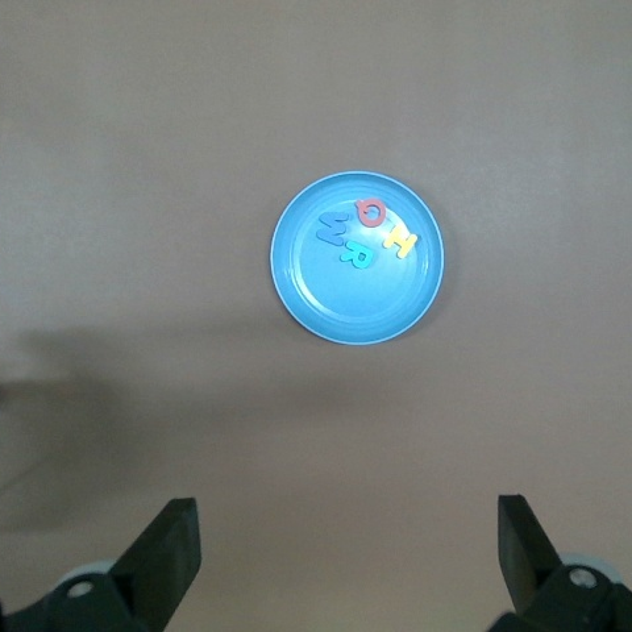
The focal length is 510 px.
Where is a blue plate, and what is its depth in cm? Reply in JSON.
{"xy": [358, 253], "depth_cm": 59.8}
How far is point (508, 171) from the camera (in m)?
0.59
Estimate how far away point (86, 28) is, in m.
0.58
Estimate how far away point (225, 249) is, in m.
0.61
